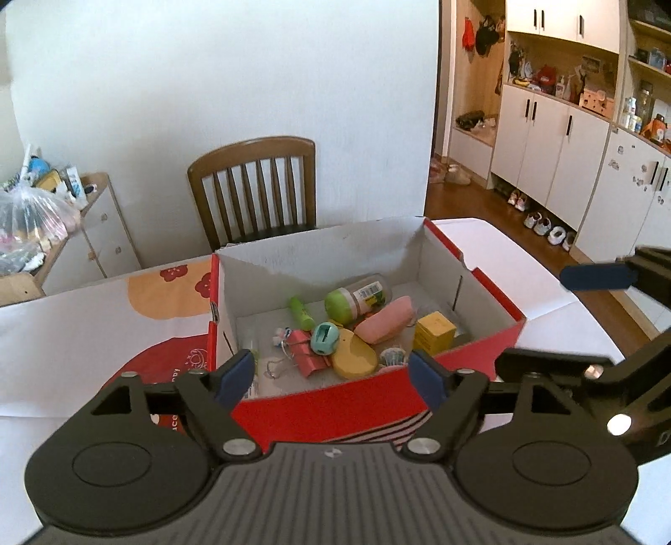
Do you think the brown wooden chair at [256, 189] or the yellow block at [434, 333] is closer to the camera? yellow block
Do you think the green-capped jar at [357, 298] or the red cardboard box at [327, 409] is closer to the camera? red cardboard box
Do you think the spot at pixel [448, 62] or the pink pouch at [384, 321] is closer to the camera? pink pouch at [384, 321]
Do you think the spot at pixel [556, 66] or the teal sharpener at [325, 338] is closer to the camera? teal sharpener at [325, 338]
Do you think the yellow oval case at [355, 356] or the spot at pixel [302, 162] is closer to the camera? yellow oval case at [355, 356]
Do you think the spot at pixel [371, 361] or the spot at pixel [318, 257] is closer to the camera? spot at pixel [371, 361]
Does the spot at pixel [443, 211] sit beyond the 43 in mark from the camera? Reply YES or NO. YES.
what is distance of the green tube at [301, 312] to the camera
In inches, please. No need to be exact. 15
